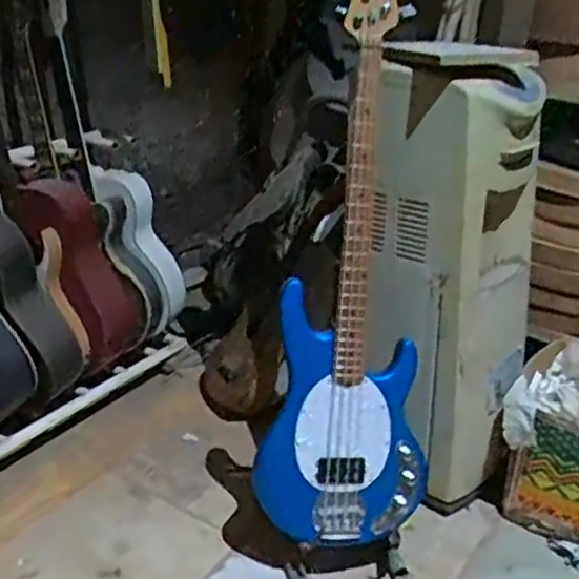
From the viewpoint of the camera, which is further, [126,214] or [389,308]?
[126,214]

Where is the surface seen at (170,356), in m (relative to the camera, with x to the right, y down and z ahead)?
(-0.326, 0.184, 2.030)

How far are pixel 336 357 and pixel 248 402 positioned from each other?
1.755 ft

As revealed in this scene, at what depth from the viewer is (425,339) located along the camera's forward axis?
1467 mm

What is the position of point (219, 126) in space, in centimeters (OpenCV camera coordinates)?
(-20.8, -48.1, 215.9)

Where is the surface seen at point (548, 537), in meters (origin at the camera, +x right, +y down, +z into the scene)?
(0.529, 0.507, 1.535)

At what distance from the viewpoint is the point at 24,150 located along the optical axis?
169.6cm

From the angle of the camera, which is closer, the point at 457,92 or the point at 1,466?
the point at 457,92

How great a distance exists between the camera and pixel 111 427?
1834 millimetres

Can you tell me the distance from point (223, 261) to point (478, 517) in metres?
0.882

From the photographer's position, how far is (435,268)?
141.7 centimetres

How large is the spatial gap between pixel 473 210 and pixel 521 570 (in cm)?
70.5

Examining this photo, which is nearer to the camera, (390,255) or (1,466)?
(390,255)

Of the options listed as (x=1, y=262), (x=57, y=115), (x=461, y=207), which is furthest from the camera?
(x=57, y=115)

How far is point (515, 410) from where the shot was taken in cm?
148.4

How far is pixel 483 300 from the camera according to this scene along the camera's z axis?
1.492 m

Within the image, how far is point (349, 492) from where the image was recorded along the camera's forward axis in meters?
1.394

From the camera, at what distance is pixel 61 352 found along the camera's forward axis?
1709 millimetres

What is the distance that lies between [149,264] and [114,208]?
177 millimetres

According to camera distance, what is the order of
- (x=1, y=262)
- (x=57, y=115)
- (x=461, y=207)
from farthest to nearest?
(x=57, y=115), (x=1, y=262), (x=461, y=207)

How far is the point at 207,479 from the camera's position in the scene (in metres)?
1.671

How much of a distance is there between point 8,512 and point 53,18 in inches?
43.97

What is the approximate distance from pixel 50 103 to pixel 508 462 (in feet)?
4.332
